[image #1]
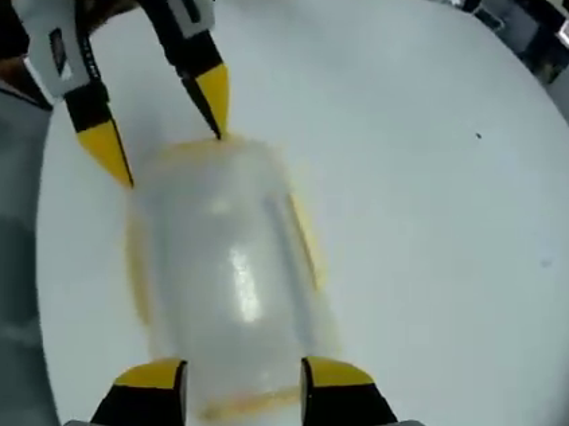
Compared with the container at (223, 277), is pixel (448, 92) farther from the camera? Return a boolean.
true
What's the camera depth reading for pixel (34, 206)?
roughly 24.2 cm
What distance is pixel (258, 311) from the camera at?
roughly 22.0 cm
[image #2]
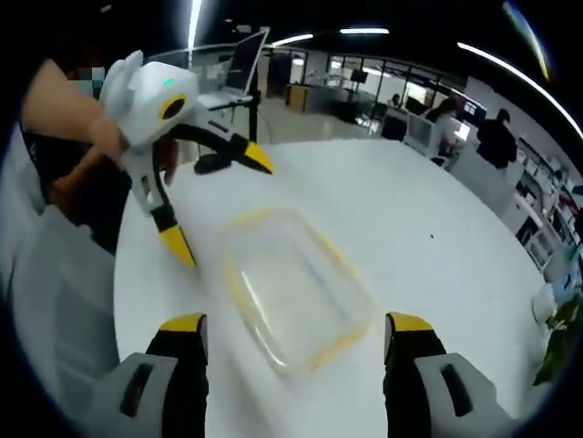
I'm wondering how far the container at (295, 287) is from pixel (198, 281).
roughly 13.3 cm
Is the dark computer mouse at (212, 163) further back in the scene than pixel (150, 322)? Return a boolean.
true
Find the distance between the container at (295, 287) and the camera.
roughly 24.5 cm
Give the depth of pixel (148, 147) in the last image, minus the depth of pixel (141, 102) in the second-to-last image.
-16.7 cm
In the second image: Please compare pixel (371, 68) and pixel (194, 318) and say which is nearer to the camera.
pixel (194, 318)
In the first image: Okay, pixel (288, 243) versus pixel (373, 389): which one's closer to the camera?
pixel (373, 389)
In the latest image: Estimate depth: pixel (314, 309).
roughly 22.4 cm
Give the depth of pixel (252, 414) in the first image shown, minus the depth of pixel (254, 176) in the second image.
-25.1 cm
